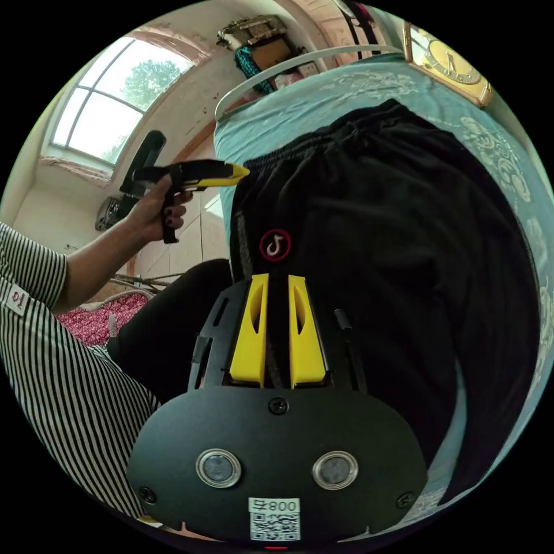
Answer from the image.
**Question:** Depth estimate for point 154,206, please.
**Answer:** 16.9 centimeters.

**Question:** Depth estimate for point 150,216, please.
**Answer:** 17.1 centimeters.

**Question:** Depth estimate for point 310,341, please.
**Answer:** 7.4 centimeters.

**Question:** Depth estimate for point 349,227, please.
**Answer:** 14.9 centimeters.

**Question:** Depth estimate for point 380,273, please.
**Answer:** 13.3 centimeters.

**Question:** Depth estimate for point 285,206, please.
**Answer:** 18.2 centimeters.

